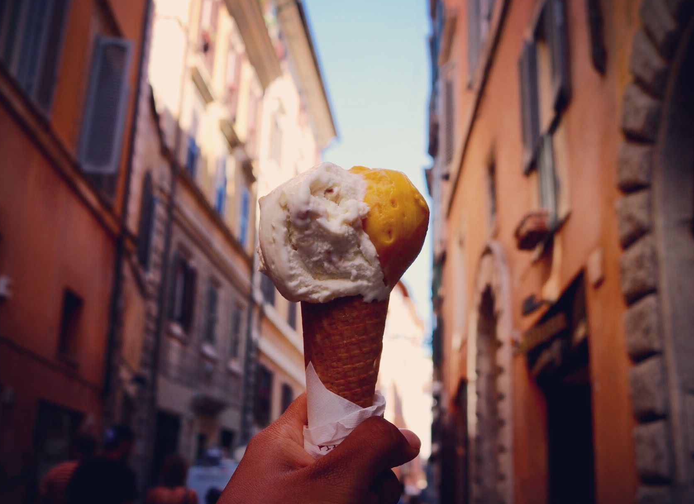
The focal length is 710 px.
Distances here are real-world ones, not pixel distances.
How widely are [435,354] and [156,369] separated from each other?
8.50m

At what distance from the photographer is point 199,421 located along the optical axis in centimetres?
1725

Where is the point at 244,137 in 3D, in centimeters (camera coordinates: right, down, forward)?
(-313, -349, 2164)

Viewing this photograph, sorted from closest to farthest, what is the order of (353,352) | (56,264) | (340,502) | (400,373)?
1. (340,502)
2. (353,352)
3. (56,264)
4. (400,373)

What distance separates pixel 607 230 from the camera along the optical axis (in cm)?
485

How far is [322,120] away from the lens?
117 feet

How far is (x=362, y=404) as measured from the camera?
174 centimetres

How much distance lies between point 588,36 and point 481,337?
239 inches

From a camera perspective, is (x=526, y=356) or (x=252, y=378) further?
(x=252, y=378)

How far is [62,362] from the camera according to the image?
29.0 ft

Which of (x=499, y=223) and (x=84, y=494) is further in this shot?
(x=499, y=223)

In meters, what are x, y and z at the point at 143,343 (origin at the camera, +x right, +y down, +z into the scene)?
(-3.84, 1.73, 13.32)

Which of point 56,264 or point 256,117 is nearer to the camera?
point 56,264

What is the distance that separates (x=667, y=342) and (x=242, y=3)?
18365 millimetres

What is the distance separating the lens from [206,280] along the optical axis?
1808cm

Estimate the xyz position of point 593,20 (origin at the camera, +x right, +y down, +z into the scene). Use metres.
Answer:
(1.79, -1.67, 5.13)

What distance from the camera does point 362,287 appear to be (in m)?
1.74

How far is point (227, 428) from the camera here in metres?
19.9

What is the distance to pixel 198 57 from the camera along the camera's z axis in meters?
16.5

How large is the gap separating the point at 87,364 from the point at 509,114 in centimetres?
669

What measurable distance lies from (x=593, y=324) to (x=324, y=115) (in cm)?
3126

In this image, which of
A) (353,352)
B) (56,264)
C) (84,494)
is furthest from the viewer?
(56,264)

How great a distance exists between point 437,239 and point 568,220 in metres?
13.5
